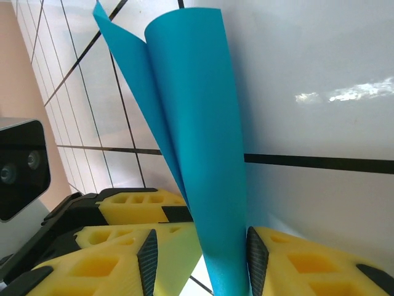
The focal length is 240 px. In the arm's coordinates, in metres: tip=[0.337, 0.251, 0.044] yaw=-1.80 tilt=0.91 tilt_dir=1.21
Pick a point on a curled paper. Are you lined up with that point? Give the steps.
Curled paper: pixel (197, 123)
Going straight down, the gripper lands at: (219, 231)
Offset right in the image: about -0.006 m
Offset up in the image: about 0.045 m
Image right, in the arm's axes = (cos(yaw), sin(yaw)) = (cos(-1.80), sin(-1.80)) = (-0.227, -0.974)
Image up, in the arm's axes = (-sin(yaw), cos(yaw)) = (0.974, -0.227)
Move = offset right * image right + offset up * image up = -0.006 * (-0.227, -0.974) + 0.045 * (0.974, -0.227) = (0.045, -0.004) m
New position = tip + move = (0.337, 0.251) + (0.045, -0.004) = (0.382, 0.247) m
Length of the move = sqrt(0.045^2 + (-0.004)^2) = 0.045 m
Lined up (within 0.02 m)? 0.045 >= 0.02, so no
